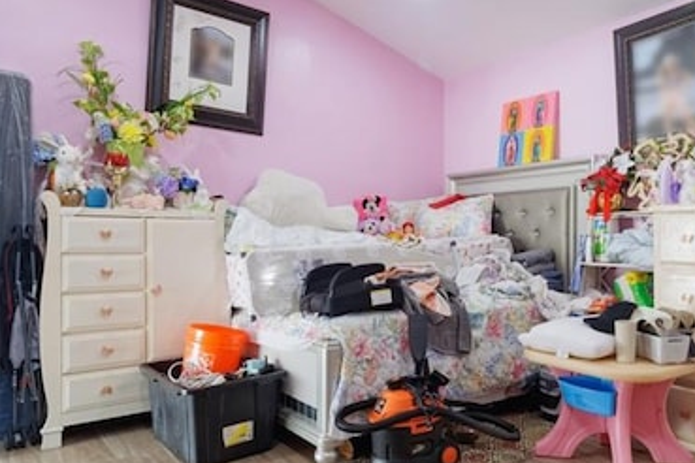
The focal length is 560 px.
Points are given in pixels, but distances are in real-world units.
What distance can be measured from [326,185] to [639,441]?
101 inches

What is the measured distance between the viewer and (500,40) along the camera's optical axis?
382cm

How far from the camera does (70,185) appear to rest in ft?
9.26

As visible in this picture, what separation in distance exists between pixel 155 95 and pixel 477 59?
7.31ft

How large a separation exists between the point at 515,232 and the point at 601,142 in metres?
0.81

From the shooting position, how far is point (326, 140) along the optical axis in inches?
160

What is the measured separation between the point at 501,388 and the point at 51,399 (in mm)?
2103

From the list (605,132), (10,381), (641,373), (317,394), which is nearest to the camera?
(641,373)

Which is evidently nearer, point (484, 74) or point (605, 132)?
point (605, 132)

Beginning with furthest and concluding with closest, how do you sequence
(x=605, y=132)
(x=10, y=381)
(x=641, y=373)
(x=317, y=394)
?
(x=605, y=132)
(x=10, y=381)
(x=317, y=394)
(x=641, y=373)

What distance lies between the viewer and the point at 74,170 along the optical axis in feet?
9.43

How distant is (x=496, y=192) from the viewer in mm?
3910

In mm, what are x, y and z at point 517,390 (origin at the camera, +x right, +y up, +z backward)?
(910, -850, -2887)

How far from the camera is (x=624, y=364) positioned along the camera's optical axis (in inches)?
76.4

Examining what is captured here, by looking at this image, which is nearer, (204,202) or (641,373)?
(641,373)

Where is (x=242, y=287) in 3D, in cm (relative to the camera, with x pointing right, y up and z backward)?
(-50, -28, -287)

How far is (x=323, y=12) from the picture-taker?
408cm

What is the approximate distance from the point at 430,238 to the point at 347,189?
80 centimetres

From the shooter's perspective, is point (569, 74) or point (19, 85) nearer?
point (19, 85)

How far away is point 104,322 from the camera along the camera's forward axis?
279cm

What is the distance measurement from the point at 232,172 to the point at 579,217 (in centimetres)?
219

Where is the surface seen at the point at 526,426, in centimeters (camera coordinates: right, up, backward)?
(89, -97, -268)

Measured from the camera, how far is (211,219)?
303 centimetres
